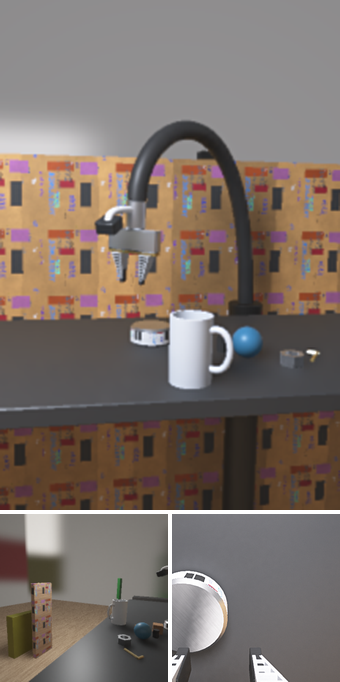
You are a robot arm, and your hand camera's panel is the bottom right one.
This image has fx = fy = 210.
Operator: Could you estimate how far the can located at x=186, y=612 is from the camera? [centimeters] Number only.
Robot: 20.4
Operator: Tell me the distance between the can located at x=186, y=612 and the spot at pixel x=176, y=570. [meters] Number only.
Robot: 0.051
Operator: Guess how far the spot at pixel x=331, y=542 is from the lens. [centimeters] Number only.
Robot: 23.5
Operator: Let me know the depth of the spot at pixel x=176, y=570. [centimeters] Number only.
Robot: 22.2
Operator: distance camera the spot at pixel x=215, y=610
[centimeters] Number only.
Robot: 20.7
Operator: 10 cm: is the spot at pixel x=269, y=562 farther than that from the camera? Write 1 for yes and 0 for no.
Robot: 1
